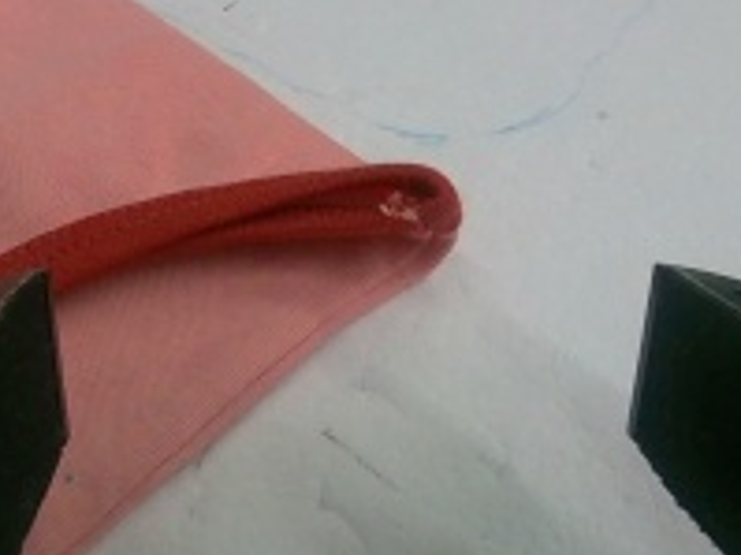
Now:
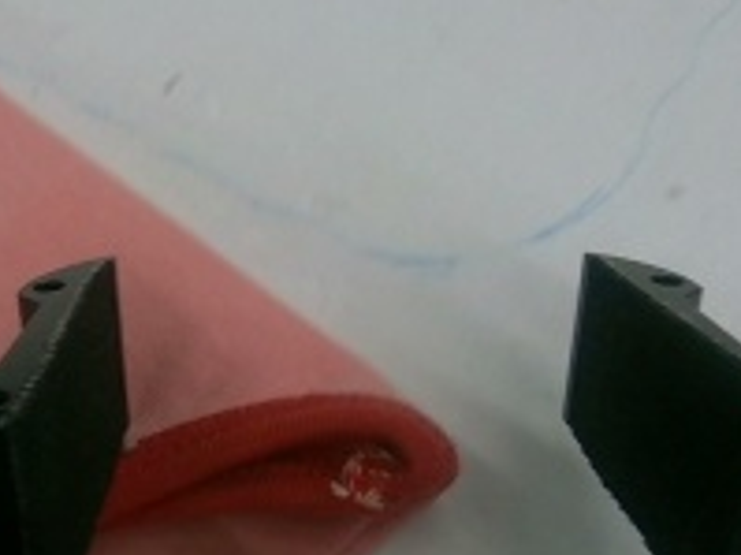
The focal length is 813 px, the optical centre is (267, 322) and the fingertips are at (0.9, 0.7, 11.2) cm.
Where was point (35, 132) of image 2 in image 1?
[129, 11]
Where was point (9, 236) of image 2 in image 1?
[107, 74]
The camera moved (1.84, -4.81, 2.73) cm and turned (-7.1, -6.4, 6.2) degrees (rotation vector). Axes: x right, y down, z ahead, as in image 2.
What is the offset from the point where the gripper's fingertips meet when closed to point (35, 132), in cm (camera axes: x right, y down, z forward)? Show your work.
Match in image 1: (129, 11)
Lens distortion: small
With the camera's turn undone = (129, 11) rotated by (7.1, 6.4, -6.2) degrees = (176, -92)
Parallax in y = -92 − 132 = -224 px
Pixels from centre = -92 − 322 = -414 px
Depth = (focal length × move down − pixels from centre × move ahead) / parallax = (813 × (-4.81) − (-414) × 2.73) / (-224) = (-3910.53 − (-1130.22)) / (-224) = -2780.31 / (-224) = 12.4 cm
Right of the camera = (x − centre x) × depth / focal length = (35 − 267) × 12.4 / 813 = -3.5 cm
Down from the camera = (y − centre y) × depth / focal length = (132 − 322) × 12.4 / 813 = -2.9 cm
Offset = (right, down, depth) − fingertips = (-3.5, -2.9, 12.4) − (0.9, 0.7, 11.2) = (-4.4, -3.6, 1.2) cm
Would the fingertips close on that exact spot? no
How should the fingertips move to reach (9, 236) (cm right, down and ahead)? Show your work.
Match in image 1: (107, 74)
Lens distortion: small
With the camera's turn undone = (107, 74) rotated by (7.1, 6.4, -6.2) degrees = (163, -21)
Parallax in y = -21 − 236 = -257 px
Pixels from centre = -21 − 322 = -343 px
Depth = (focal length × move down − pixels from centre × move ahead) / parallax = (813 × (-4.81) − (-343) × 2.73) / (-257) = (-3910.53 − (-936.39)) / (-257) = -2974.14 / (-257) = 11.6 cm
Right of the camera = (x − centre x) × depth / focal length = (9 − 267) × 11.6 / 813 = -3.7 cm
Down from the camera = (y − centre y) × depth / focal length = (236 − 322) × 11.6 / 813 = -1.2 cm
Offset = (right, down, depth) − fingertips = (-3.7, -1.2, 11.6) − (0.9, 0.7, 11.2) = (-4.6, -1.9, 0.4) cm
Would the fingertips close on that exact spot? maybe
